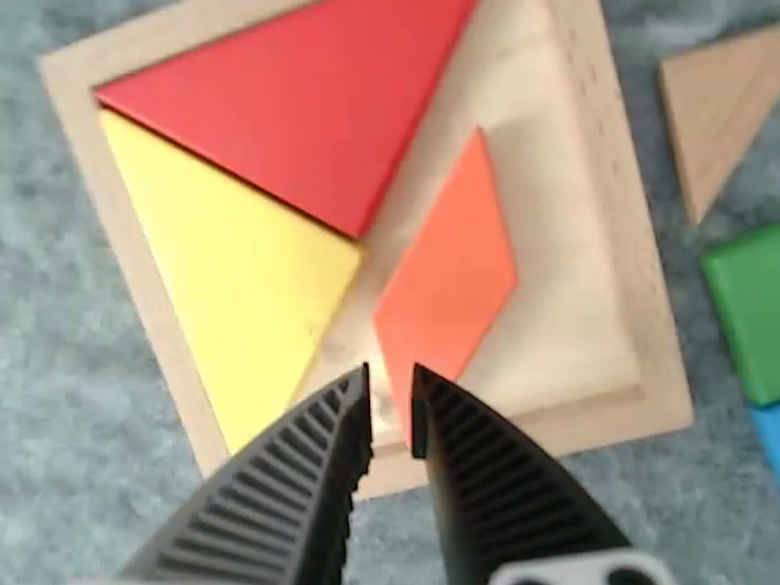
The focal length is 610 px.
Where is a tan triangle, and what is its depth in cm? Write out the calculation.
Location: (730, 102)
Opposite edges: (664, 58), (762, 122)
Span in pixels = √((762 - 664)² + (122 - 58)²) = 117 px
Real span ≈ 2.4 cm
Depth = focal length × real span / span in pixels = 610 × 2.4 / 117 = 12.5 cm
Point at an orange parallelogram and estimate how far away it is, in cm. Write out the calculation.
Location: (453, 252)
Opposite edges: (399, 263), (496, 318)
Span in pixels = √((496 - 399)² + (318 - 263)²) = 112 px
Real span ≈ 2.6 cm
Depth = focal length × real span / span in pixels = 610 × 2.6 / 112 = 14.2 cm
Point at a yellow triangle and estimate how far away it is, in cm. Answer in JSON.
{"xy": [233, 280], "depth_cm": 14.6}
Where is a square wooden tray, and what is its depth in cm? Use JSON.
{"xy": [607, 191], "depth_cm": 13.5}
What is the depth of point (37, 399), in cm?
16.8
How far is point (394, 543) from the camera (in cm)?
16.7
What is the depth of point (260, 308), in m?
0.147
